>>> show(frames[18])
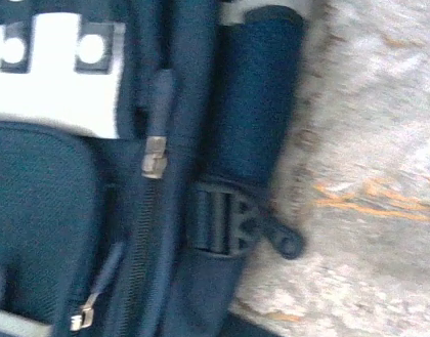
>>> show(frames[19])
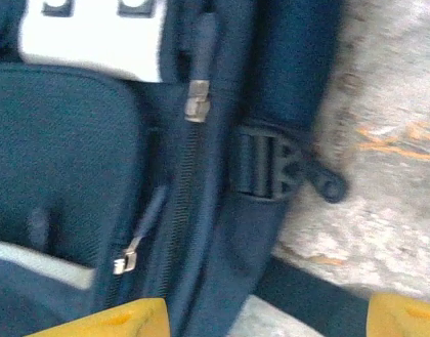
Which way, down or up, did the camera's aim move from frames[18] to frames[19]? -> down
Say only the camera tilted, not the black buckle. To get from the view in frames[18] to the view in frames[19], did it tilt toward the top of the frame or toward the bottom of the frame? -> toward the bottom of the frame
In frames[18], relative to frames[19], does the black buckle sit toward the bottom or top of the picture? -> bottom
